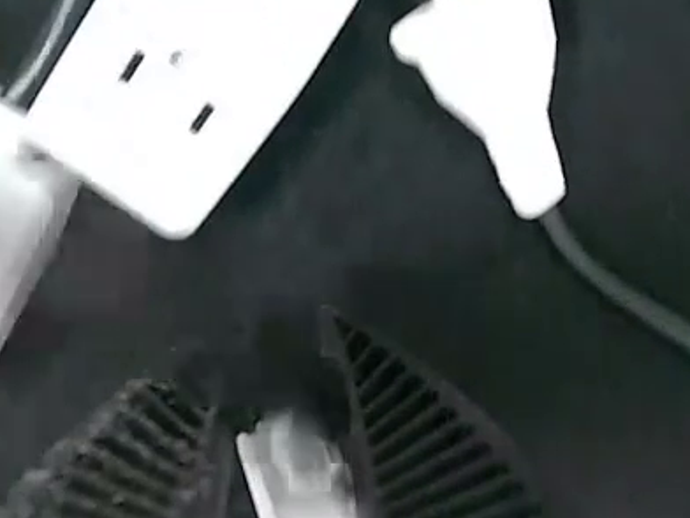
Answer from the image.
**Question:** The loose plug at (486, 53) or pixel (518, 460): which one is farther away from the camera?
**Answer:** the loose plug at (486, 53)

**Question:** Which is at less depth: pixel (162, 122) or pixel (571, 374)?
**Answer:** pixel (162, 122)

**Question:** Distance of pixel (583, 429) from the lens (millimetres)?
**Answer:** approximately 160 mm

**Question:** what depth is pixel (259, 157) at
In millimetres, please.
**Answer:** approximately 141 mm

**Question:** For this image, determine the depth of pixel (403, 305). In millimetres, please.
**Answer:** approximately 151 mm

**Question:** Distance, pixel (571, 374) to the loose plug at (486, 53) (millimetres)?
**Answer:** approximately 67 mm

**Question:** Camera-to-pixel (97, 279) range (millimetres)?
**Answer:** approximately 151 mm

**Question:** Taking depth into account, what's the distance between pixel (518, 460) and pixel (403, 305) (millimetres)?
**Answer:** approximately 56 mm

